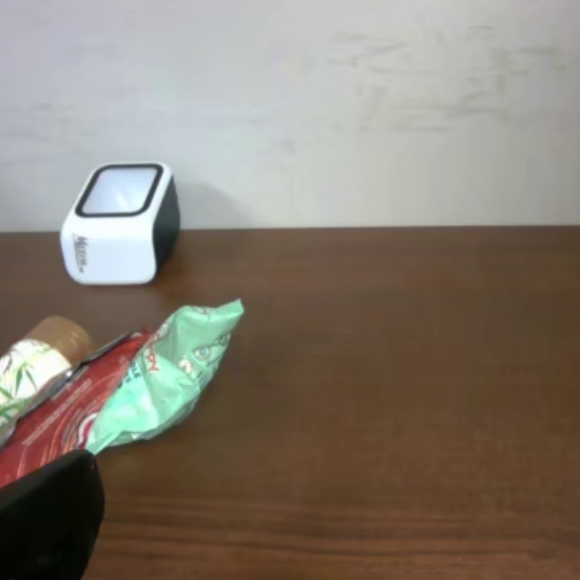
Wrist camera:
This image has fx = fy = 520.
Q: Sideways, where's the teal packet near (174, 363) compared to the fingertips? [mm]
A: left: 116 millimeters
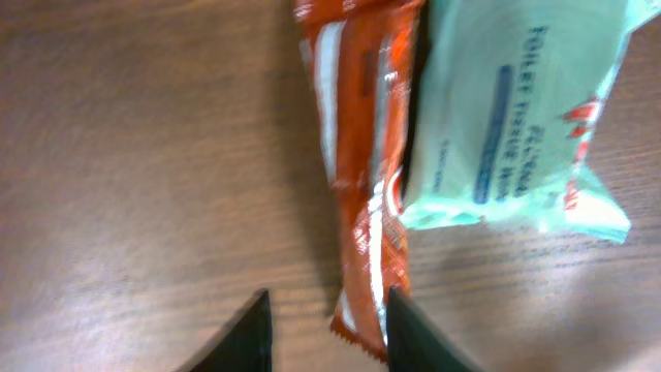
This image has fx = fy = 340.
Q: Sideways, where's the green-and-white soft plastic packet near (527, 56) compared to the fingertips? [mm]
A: right: 62 millimeters
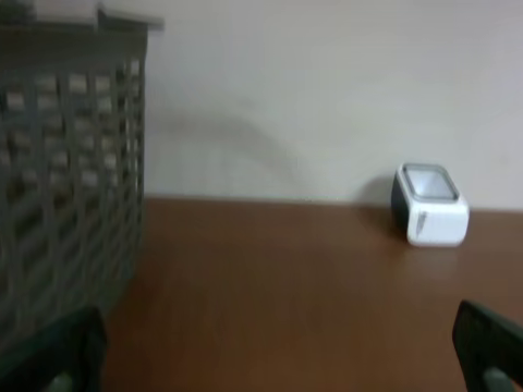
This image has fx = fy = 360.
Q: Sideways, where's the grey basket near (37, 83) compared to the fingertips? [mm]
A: left: 134 millimeters
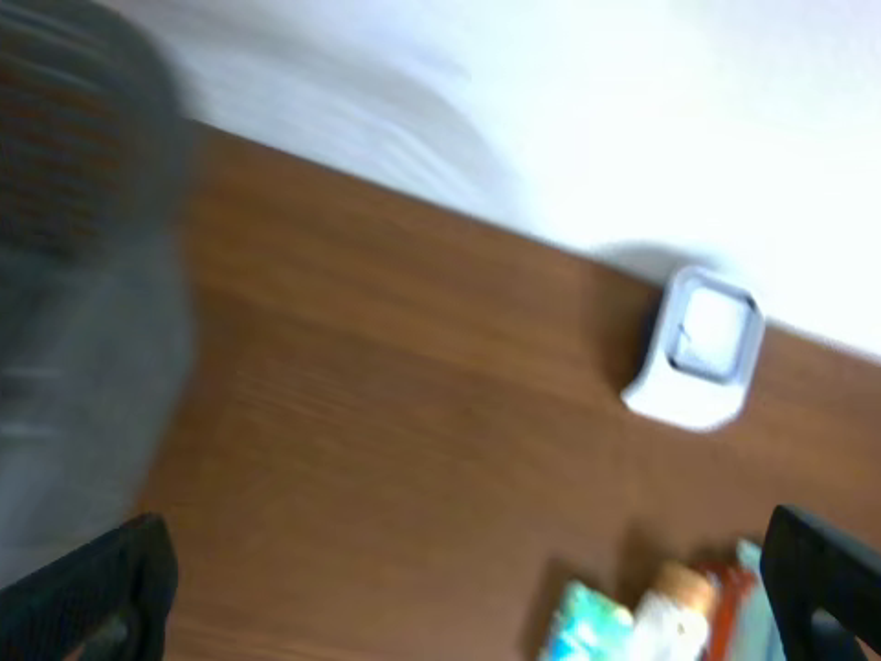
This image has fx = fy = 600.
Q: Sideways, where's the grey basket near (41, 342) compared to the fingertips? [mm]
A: left: 150 millimeters
